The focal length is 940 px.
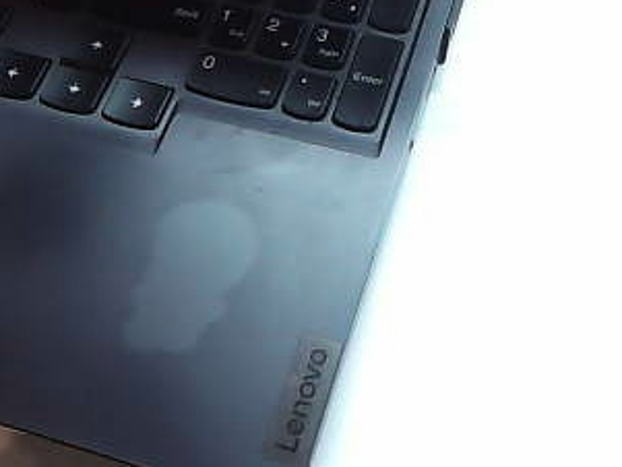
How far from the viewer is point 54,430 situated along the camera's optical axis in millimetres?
240

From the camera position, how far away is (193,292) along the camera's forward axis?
0.254m

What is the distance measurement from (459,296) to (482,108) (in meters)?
0.064

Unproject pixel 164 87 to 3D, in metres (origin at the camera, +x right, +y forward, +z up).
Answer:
(-0.045, 0.283, 0.044)

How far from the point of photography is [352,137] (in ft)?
0.891

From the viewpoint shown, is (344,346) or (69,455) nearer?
(344,346)

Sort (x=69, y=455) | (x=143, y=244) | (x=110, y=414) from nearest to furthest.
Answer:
1. (x=110, y=414)
2. (x=143, y=244)
3. (x=69, y=455)

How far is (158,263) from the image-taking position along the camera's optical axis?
25.9 cm

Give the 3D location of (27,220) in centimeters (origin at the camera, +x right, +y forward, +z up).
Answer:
(-7.9, 26.8, 0.4)

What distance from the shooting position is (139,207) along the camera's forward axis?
0.874ft

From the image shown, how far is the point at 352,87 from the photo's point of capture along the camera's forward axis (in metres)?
0.278

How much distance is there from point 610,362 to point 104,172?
0.495 feet

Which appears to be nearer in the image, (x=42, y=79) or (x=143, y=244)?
(x=143, y=244)

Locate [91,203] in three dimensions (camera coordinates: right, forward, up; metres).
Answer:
(-0.062, 0.268, 0.009)

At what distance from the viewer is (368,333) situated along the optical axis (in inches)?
10.45

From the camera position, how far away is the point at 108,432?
23.9 centimetres

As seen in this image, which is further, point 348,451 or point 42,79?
point 42,79

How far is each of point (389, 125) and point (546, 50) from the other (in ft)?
0.223

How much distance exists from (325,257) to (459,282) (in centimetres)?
4.2

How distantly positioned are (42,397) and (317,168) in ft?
0.308

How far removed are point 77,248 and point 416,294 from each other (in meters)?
0.095

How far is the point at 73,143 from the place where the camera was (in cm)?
27.8

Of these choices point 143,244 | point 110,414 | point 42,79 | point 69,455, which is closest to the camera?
point 110,414
